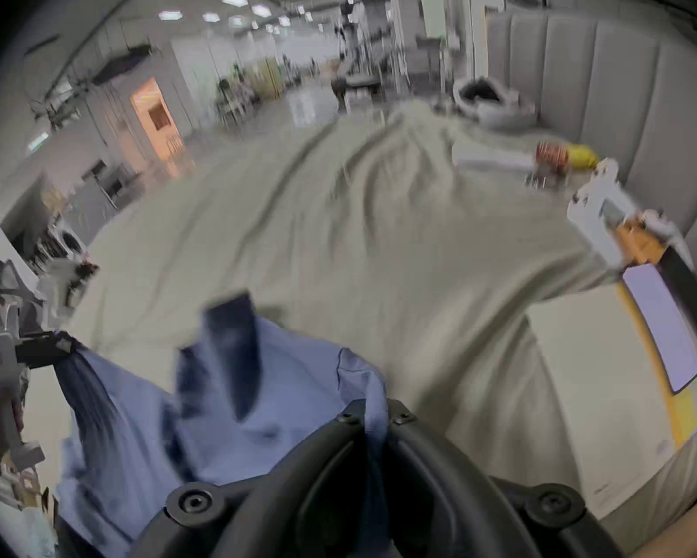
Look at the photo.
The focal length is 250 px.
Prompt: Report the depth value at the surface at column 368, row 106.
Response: About 268.2 cm.

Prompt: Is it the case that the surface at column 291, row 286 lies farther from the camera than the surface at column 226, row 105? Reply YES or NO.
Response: NO.

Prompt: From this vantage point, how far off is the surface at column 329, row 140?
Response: About 51.7 cm.

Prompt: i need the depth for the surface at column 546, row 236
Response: About 22.4 cm.

